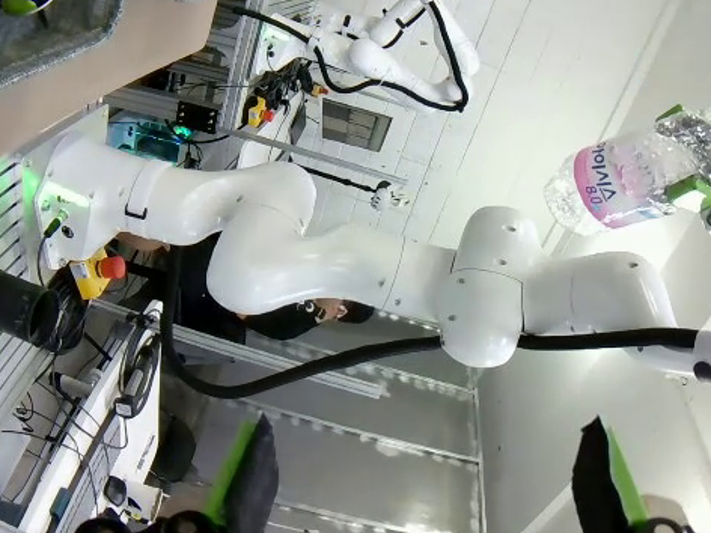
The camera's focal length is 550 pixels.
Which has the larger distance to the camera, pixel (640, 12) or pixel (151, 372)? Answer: pixel (640, 12)
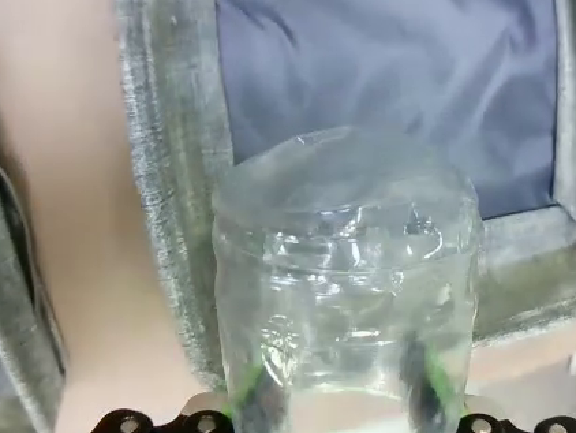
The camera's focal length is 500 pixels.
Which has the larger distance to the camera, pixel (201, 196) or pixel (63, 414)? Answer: pixel (63, 414)
